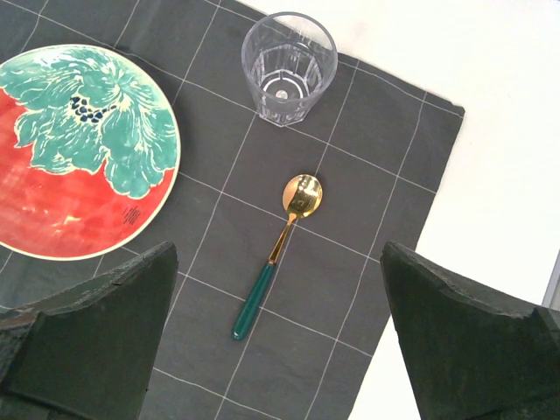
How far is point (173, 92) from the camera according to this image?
374 millimetres

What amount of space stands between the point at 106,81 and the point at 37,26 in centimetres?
10.7

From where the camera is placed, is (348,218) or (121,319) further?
(348,218)

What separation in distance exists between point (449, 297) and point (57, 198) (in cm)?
37.5

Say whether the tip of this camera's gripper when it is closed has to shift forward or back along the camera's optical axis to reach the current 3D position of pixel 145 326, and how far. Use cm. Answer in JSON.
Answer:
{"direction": "back", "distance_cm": 3.7}

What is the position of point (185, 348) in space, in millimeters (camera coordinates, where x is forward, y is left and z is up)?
(349, 99, -143)

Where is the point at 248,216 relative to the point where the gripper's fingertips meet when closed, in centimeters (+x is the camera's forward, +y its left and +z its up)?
(21.7, 3.5, 1.0)

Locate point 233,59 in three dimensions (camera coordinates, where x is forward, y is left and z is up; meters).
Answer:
(0.383, 0.056, 0.170)

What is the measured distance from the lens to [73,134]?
35.3 cm

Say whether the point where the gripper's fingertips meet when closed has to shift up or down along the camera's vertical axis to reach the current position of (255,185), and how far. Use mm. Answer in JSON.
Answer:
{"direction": "up", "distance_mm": 43}

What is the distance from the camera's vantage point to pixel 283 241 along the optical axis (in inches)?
14.35

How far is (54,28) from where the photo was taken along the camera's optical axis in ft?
1.214

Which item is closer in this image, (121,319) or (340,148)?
(121,319)

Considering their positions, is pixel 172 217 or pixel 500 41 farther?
pixel 500 41

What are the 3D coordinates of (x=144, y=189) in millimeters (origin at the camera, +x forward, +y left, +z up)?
(346, 140, 21)

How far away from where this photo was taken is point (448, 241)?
0.384 metres

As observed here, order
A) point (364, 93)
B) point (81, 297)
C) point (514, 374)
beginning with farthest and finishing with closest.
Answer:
point (364, 93) → point (81, 297) → point (514, 374)

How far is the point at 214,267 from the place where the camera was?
35.9 cm

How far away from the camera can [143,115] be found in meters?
0.354

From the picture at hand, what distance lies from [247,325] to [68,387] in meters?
0.290

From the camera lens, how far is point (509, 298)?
0.283 ft

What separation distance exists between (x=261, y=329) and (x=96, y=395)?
28.5 centimetres

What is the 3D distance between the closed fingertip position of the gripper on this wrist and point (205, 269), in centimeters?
22.8

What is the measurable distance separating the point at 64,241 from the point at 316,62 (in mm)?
304

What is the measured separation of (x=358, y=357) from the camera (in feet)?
1.188

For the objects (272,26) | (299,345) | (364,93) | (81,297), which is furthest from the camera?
(364,93)

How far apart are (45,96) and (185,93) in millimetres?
142
